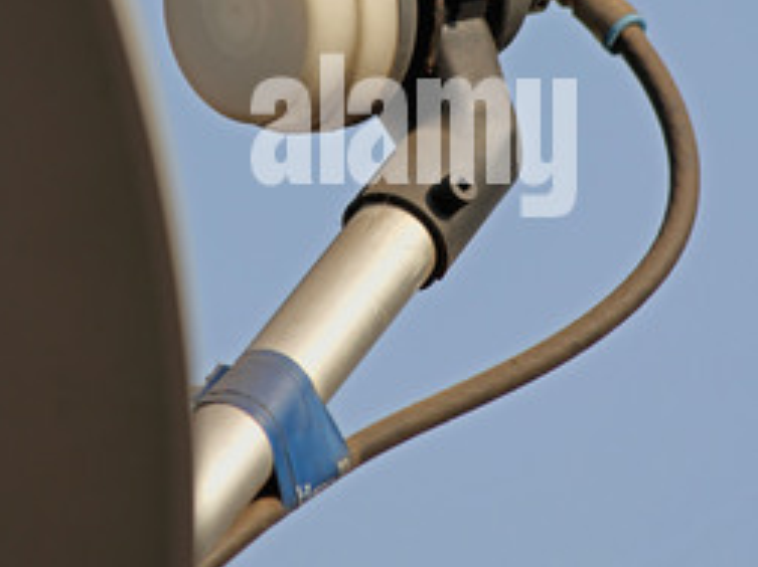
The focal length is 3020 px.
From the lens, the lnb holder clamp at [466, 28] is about 0.75 m away.
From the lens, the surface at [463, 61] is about 0.75 m away.
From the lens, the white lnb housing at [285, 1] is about 0.72 m away.
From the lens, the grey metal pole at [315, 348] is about 0.67 m away.
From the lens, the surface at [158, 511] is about 0.43 m away.
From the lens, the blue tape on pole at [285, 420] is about 0.65 m away.
